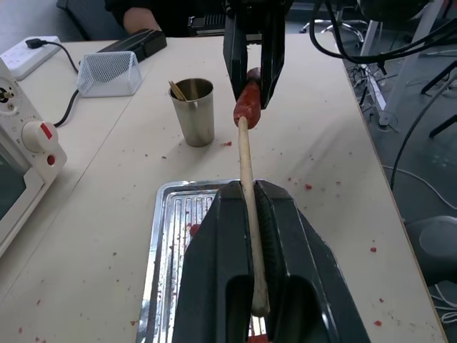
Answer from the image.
the cup - width: 5.0 cm
the cup maximum length: 9.4 cm
depth of the cup: 36.4 cm
